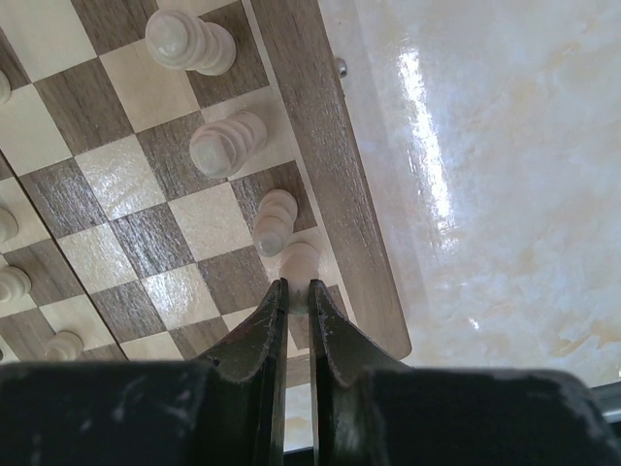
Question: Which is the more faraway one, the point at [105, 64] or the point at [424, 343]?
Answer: the point at [424, 343]

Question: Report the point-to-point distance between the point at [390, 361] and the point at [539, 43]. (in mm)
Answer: roughly 160 mm

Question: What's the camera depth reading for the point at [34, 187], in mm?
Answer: roughly 166 mm

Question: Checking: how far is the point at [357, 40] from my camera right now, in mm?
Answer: roughly 163 mm

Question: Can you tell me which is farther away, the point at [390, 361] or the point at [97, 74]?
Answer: the point at [97, 74]

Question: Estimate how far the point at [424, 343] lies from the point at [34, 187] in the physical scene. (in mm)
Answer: roughly 213 mm

